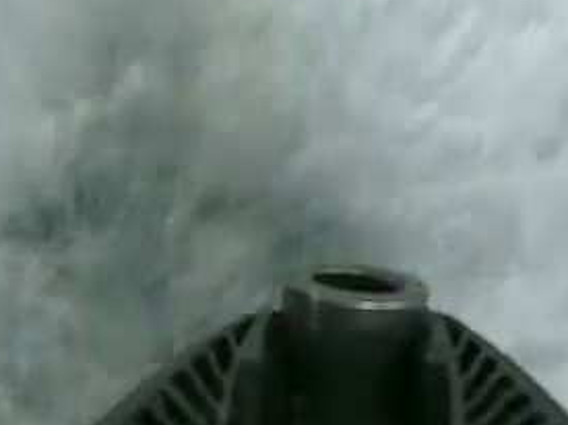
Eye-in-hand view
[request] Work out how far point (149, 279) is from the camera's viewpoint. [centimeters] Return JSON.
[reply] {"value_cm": 19.5}
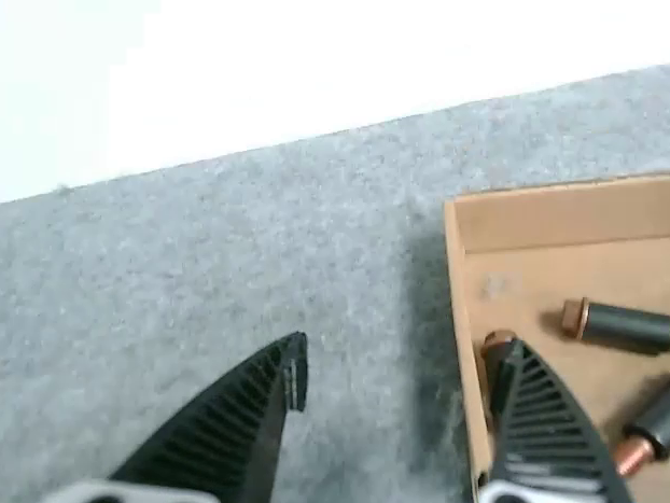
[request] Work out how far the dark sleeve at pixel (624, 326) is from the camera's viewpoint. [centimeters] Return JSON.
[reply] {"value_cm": 20.6}
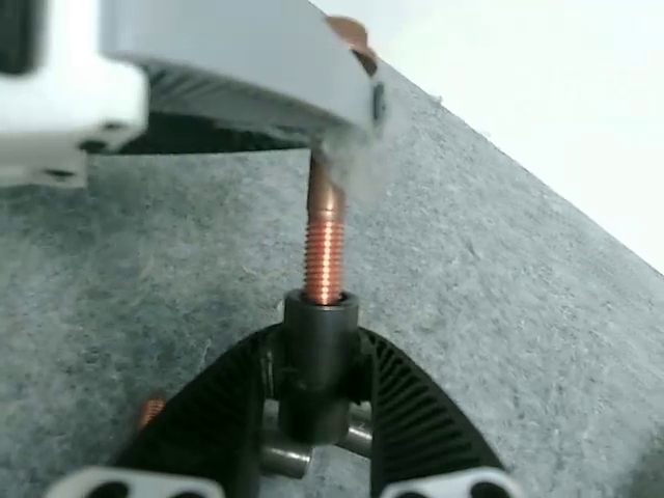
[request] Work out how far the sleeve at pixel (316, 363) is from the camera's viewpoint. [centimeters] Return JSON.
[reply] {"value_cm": 11.2}
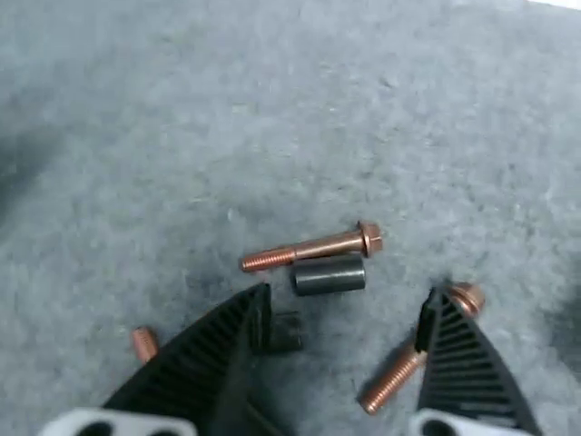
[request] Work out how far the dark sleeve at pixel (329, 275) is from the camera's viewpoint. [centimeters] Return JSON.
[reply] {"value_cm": 19.3}
